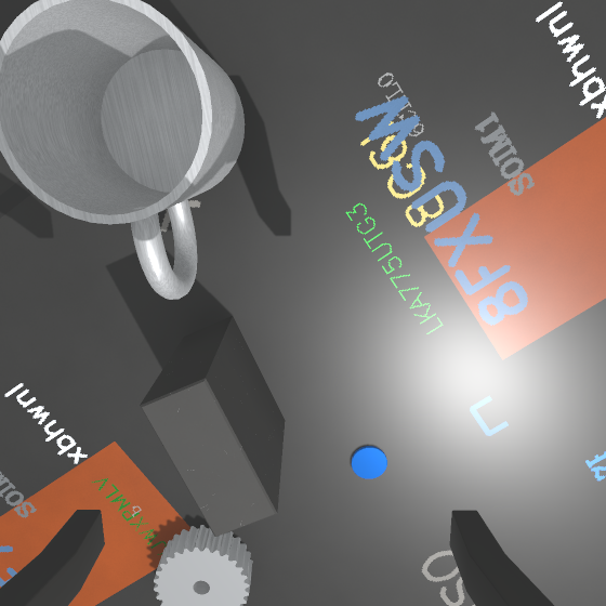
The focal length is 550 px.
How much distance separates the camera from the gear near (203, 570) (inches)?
12.1 inches.
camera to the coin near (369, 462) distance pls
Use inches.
12.1 inches.
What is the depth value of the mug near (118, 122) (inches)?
10.1 inches.
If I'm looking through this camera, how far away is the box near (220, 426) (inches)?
8.4 inches.
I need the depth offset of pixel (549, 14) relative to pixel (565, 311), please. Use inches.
-1.5 inches.
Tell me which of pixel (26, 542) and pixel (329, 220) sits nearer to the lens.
Pixel (329, 220).
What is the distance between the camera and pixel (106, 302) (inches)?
11.2 inches.
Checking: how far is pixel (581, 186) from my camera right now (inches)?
10.5 inches.
